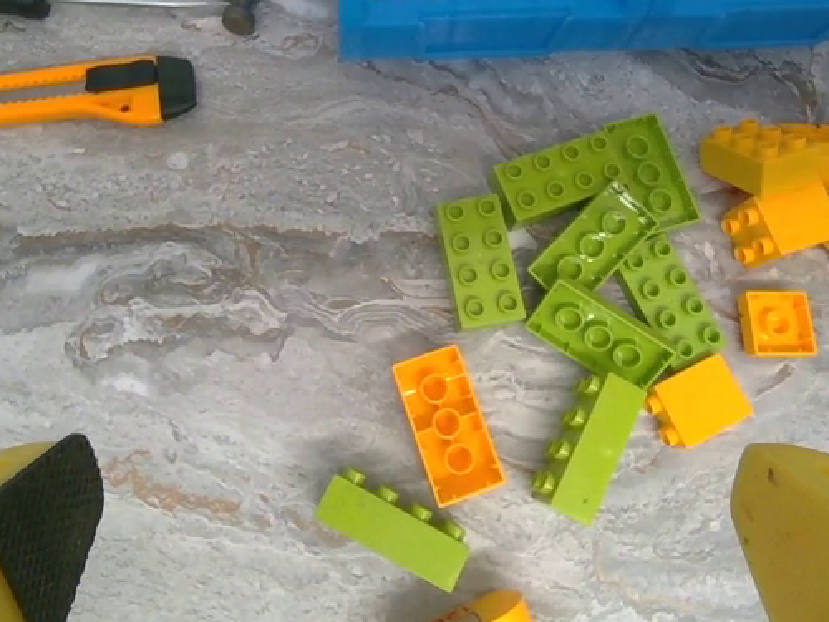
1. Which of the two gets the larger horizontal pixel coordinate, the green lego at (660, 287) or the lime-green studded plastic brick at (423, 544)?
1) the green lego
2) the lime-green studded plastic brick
1
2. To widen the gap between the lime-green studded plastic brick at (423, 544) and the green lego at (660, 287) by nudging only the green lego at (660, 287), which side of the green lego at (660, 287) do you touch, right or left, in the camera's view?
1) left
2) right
1
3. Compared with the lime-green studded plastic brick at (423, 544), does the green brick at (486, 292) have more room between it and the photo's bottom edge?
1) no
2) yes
2
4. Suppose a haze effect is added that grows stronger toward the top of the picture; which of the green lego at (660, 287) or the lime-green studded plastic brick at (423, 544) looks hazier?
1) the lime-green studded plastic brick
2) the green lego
2
